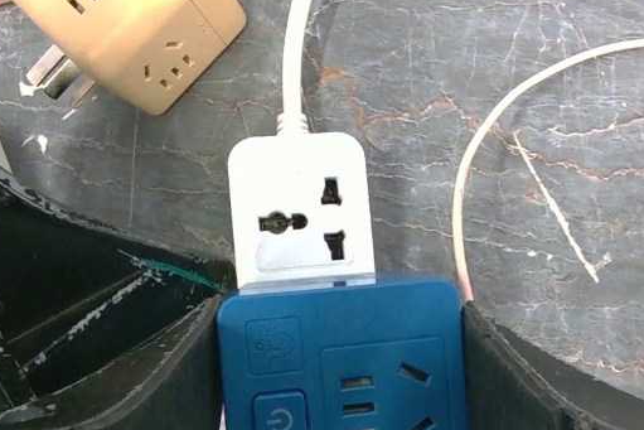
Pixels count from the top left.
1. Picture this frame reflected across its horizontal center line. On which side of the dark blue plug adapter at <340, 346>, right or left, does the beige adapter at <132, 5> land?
left
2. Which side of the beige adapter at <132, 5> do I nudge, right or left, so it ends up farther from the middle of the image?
right
